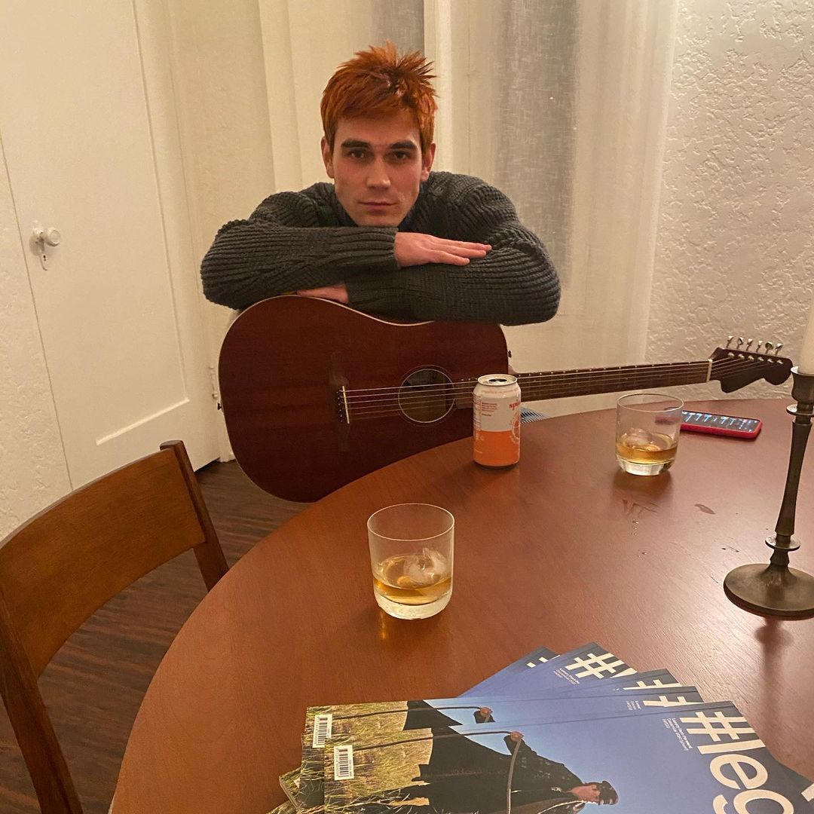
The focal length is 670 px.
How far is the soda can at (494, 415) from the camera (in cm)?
96.5
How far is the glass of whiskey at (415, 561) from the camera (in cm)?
66.8
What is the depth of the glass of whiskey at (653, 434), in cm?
96.0
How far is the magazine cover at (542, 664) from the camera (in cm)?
55.3
